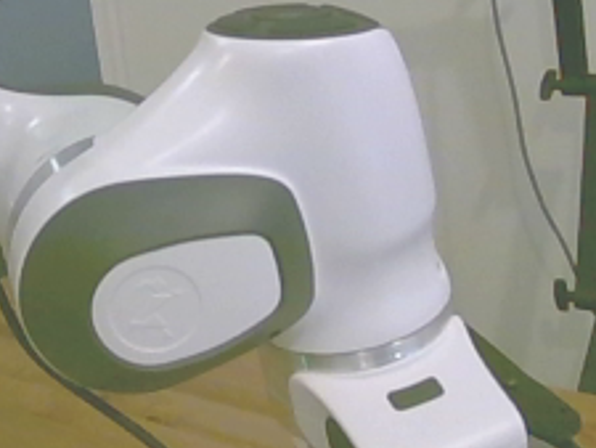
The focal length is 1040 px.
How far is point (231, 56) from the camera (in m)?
0.39
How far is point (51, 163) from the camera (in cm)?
41.3
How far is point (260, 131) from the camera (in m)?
0.38
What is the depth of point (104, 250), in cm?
36.4
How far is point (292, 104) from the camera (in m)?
0.38
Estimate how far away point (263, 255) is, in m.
0.38
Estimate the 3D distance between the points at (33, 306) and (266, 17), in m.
0.14
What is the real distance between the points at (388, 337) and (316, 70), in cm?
11.2
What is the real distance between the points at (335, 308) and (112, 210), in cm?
10.2
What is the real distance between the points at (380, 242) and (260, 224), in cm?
5.5
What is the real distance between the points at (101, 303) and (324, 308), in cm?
9.3
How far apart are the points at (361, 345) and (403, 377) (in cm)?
2.0
